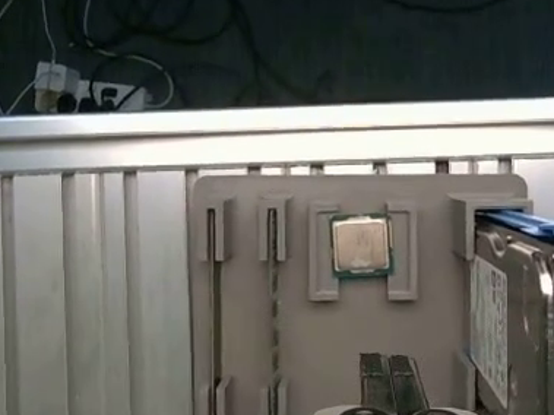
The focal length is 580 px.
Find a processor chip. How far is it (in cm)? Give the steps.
Pixel: (361, 237)
Edges: (361, 215), (361, 276)
Size in pixels = 276 − 215 = 61 px
Actual size ≈ 3.7 cm
Distance from the camera = focal length × actual size / size in pixels = 580 × 3.7 / 61 = 35.2 cm
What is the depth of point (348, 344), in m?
0.357
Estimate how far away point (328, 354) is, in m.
0.357
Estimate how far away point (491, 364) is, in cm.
28.9
